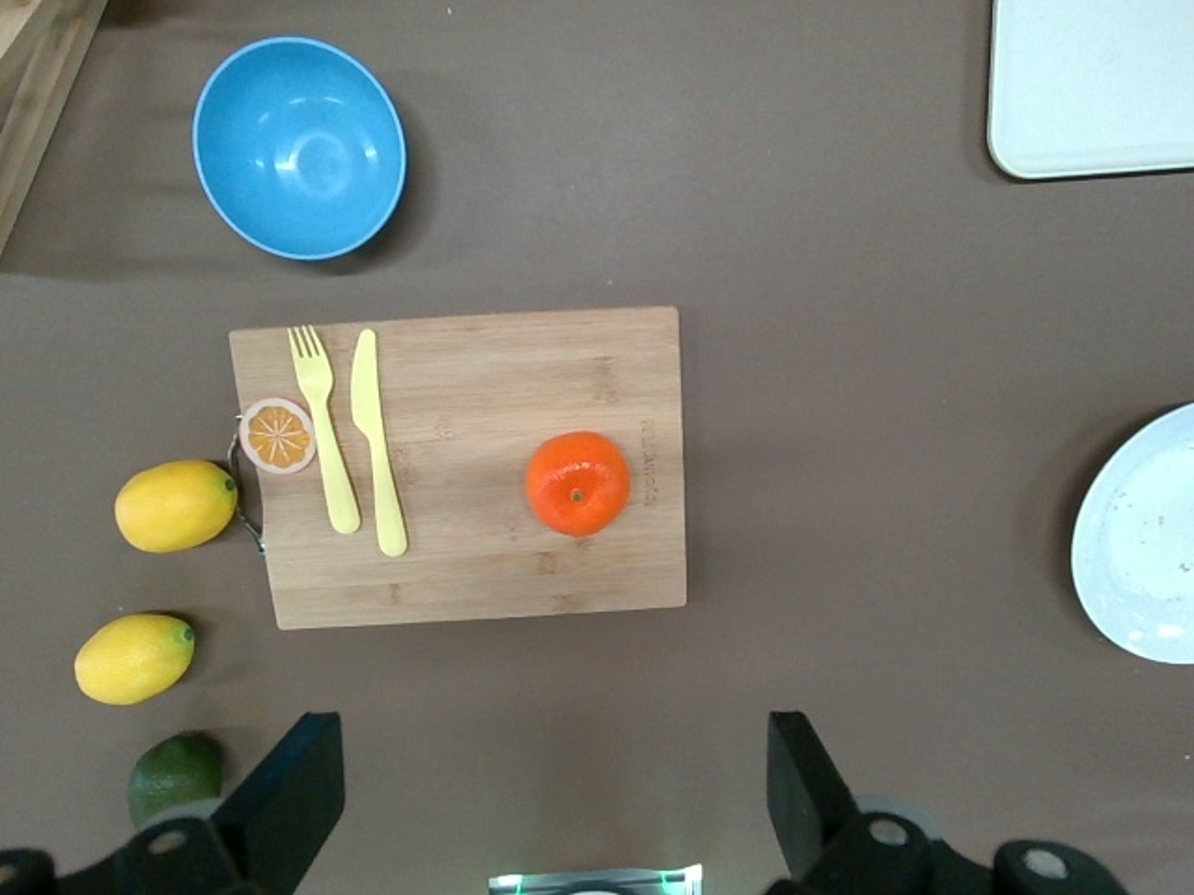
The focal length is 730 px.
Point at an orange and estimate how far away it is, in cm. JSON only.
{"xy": [579, 474], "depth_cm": 49.8}
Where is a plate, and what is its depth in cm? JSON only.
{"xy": [1133, 530], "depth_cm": 59.2}
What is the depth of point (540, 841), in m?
0.641
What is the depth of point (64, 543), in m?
0.565
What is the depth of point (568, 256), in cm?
53.2
